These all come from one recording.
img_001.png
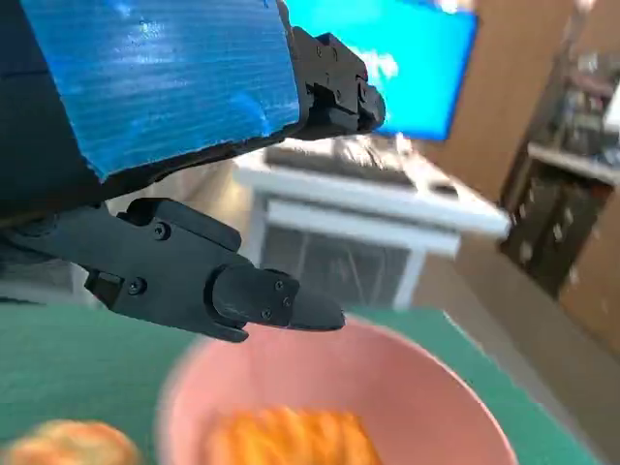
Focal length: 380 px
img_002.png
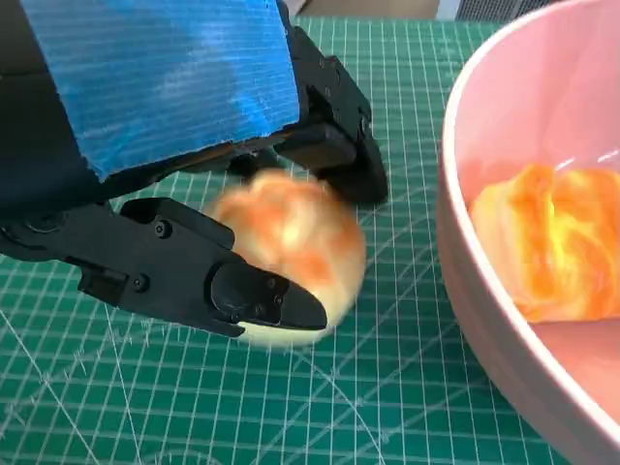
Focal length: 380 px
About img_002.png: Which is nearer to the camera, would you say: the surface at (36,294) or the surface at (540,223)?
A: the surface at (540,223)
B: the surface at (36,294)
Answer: A
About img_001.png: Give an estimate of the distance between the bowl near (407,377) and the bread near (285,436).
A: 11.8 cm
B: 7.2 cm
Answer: A
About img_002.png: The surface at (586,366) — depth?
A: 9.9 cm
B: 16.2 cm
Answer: B
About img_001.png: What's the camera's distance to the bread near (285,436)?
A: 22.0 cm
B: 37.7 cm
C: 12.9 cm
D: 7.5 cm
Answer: A
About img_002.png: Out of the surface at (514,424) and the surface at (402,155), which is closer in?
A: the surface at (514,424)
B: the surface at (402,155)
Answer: A
